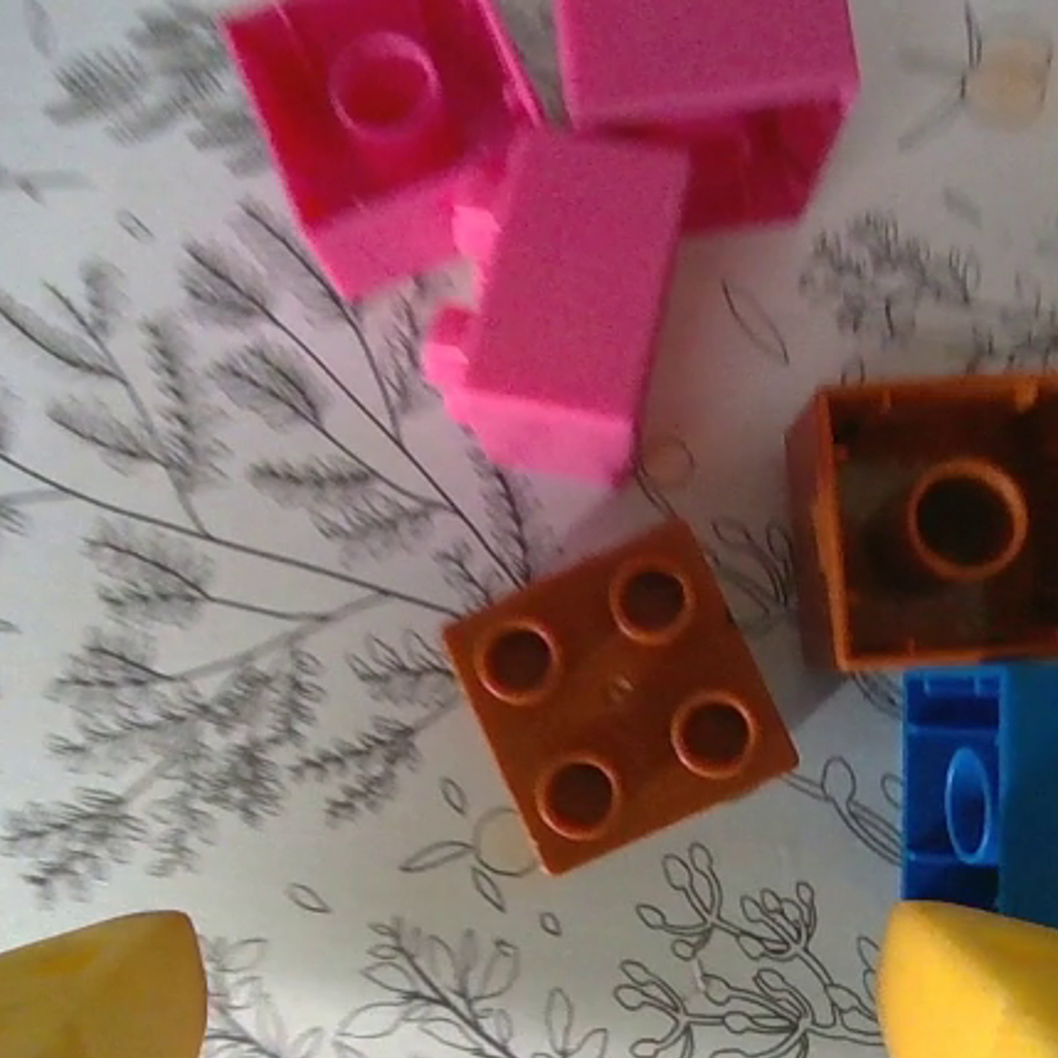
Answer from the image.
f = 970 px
Query: With respect to the magenta brick at x=383, y=97, what is the relative position of the orange-brown brick at x=617, y=696 along the camera's left/right, up/down and forward/back axes?
Result: 0.028 m right, 0.072 m down and 0.009 m back.
Query: is the orange-brown brick at x=617, y=696 more than 0.02 m across
Result: Yes.
